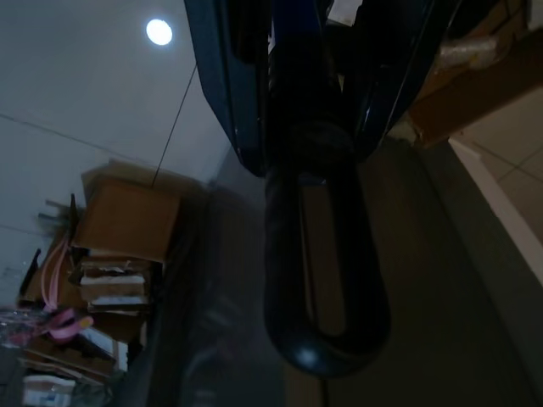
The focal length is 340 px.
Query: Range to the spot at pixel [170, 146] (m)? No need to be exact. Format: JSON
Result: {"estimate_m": 1.07}
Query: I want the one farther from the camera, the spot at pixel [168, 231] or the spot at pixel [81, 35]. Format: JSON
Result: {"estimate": "spot at pixel [168, 231]"}
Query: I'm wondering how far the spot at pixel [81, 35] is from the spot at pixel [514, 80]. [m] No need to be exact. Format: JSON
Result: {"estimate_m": 1.10}
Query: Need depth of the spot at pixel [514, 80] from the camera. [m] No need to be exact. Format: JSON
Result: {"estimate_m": 0.87}
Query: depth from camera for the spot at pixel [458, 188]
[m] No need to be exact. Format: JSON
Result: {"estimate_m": 0.87}
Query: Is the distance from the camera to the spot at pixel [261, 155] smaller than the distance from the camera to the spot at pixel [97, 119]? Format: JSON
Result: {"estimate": true}
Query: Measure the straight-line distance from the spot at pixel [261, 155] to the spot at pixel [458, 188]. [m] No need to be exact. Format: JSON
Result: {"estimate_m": 0.92}
